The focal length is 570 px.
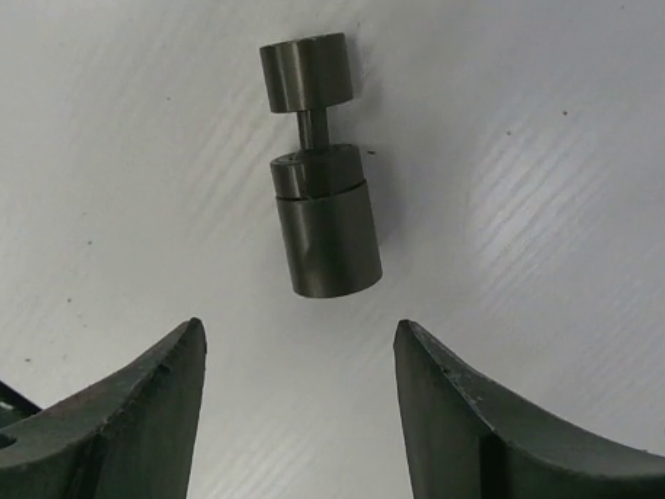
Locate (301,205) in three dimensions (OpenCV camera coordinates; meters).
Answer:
(-0.008, -0.012, 0.157)

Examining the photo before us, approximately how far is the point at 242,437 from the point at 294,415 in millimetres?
24

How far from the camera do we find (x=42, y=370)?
0.221 meters

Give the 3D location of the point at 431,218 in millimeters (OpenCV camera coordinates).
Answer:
(31, -9, 178)

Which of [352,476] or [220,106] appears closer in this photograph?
[220,106]

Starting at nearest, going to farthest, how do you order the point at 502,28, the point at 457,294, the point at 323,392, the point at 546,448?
the point at 546,448 → the point at 502,28 → the point at 457,294 → the point at 323,392

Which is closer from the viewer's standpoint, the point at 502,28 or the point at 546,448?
the point at 546,448

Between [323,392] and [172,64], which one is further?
[323,392]

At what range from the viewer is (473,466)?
7.9cm

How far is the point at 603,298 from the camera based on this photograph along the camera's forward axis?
18.0cm

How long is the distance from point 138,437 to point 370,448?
0.464 ft

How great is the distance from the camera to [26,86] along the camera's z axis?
0.593ft

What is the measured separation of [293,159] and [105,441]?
0.101 meters

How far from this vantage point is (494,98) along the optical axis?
16.4 cm

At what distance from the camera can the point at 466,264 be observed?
0.182 meters

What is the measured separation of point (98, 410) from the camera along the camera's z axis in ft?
0.281

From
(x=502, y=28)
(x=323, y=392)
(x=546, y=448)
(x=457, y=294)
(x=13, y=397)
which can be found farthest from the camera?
(x=13, y=397)

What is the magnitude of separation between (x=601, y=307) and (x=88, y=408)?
15.5cm

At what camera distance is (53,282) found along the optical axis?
0.674 ft

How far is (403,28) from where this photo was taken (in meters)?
0.160

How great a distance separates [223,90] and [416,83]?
0.190ft

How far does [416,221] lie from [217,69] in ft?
0.251

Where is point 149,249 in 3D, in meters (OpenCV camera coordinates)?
(-0.063, 0.000, 0.195)
